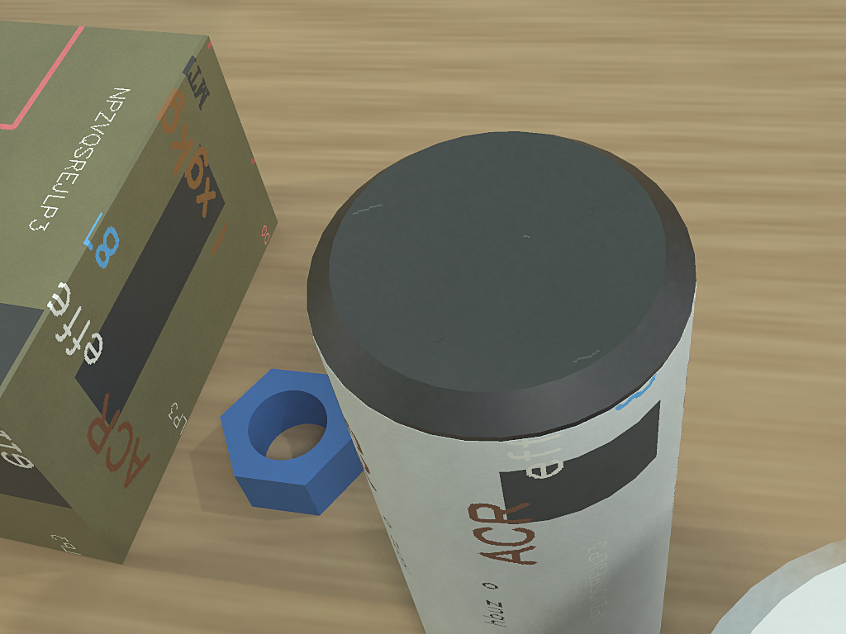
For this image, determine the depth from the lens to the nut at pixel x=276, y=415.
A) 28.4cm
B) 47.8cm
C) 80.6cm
A) 28.4cm
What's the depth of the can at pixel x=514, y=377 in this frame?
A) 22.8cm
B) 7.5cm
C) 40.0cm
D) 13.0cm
D) 13.0cm
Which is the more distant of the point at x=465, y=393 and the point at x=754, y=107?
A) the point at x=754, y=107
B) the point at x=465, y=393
A) the point at x=754, y=107
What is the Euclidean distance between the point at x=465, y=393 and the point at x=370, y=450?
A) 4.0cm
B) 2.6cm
B) 2.6cm
